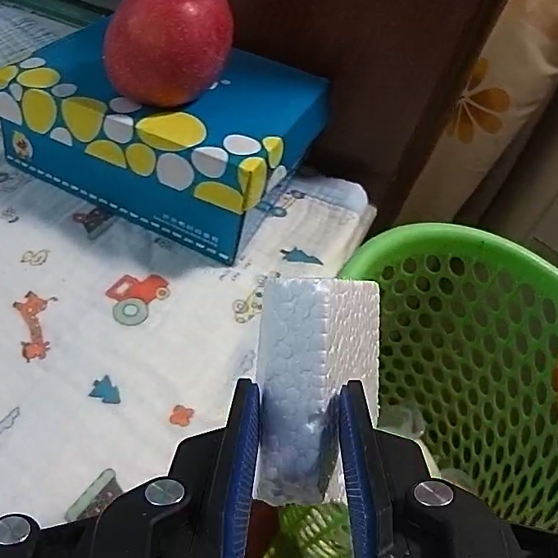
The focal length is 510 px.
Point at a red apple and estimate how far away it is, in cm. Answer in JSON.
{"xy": [166, 47], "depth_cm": 27.0}
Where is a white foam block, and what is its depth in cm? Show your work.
Pixel: (317, 324)
Edge pixels: (316, 503), (318, 279)
Span in pixels = sqrt((318 - 316)**2 + (503 - 279)**2) = 224 px
Actual span ~ 5.6 cm
Depth = focal length * actual span / span in pixels = 510 * 5.6 / 224 = 12.8 cm
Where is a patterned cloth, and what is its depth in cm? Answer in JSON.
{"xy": [30, 351], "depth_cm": 26.1}
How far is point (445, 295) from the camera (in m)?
0.40
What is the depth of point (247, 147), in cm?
29.6
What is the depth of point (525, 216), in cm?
70.4
